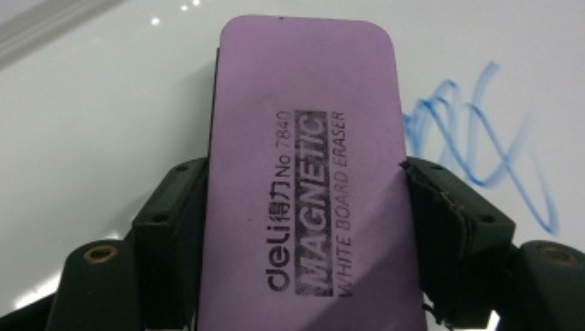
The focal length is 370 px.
<question>Give me the depth of the point at (x=452, y=155). (in m) Digits only.</question>
<answer>0.132</answer>
<question>The eraser at (x=306, y=225) is how far from the point at (x=136, y=127) (m)? Digits only.</question>
<answer>0.076</answer>
<question>For my depth test, please say which of the point at (x=491, y=26) and the eraser at (x=306, y=225) is the farther object.</question>
<answer>point at (x=491, y=26)</answer>
<question>Is the distance from the camera to the point at (x=357, y=251) smaller than the distance from the camera to the point at (x=508, y=43)? Return a boolean.</question>
<answer>true</answer>
<question>From the camera's point of view, is the point at (x=359, y=151) or the point at (x=496, y=304) farther away?</question>
<answer>point at (x=359, y=151)</answer>
